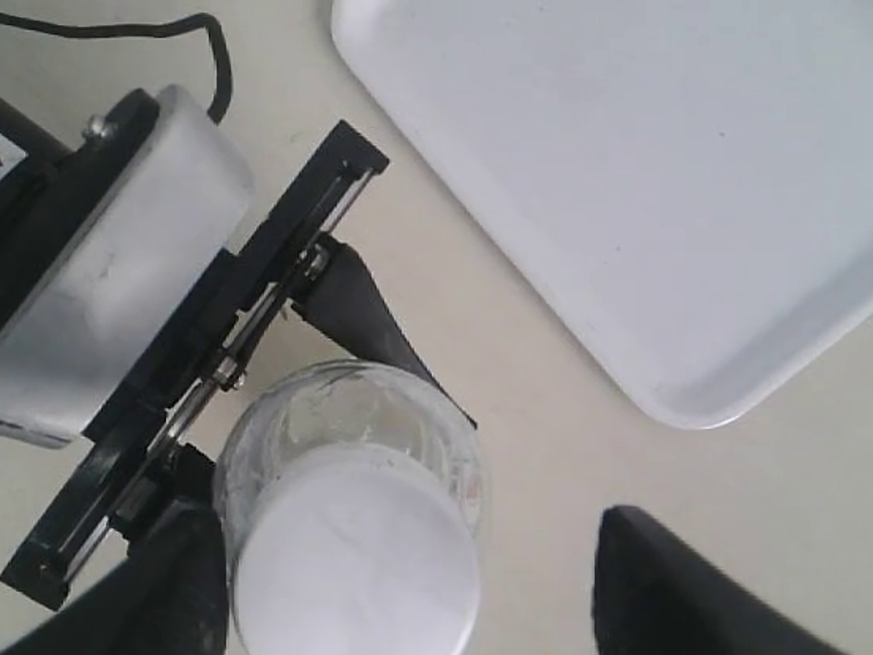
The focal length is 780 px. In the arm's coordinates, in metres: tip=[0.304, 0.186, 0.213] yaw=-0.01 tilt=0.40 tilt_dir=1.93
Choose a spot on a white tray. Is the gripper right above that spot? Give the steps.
White tray: at (688, 166)
Where the gripper would land: (418, 559)
Offset right in the picture ≈ 0.092 m
Offset up in the picture ≈ 0.120 m
Picture right, in the arm's axes = (cos(yaw), sin(yaw)) = (cos(-0.01), sin(-0.01)) = (1.000, -0.010)
Picture up, in the arm's axes = (-sin(yaw), cos(yaw)) = (0.010, 1.000)
Move = offset right × picture right + offset up × picture up = 0.092 × (1.000, -0.010) + 0.120 × (0.010, 1.000) = (0.093, 0.119) m
Goal = tip + move = (0.304, 0.186) + (0.093, 0.119) = (0.397, 0.305) m
Length of the move = √(0.093² + 0.119²) = 0.151 m
Lined up (within 0.02 m)? 0.151 ≥ 0.02, so no
